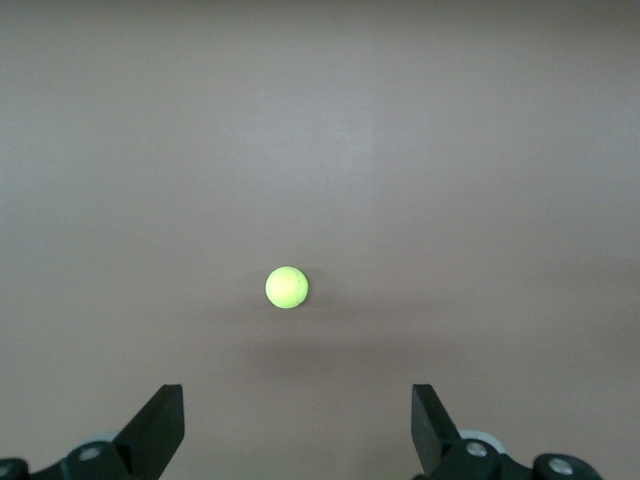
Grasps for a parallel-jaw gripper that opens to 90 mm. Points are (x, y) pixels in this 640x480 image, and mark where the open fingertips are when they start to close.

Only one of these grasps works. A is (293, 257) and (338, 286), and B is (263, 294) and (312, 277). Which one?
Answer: B

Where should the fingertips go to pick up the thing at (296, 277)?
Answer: [[264, 272], [310, 299]]

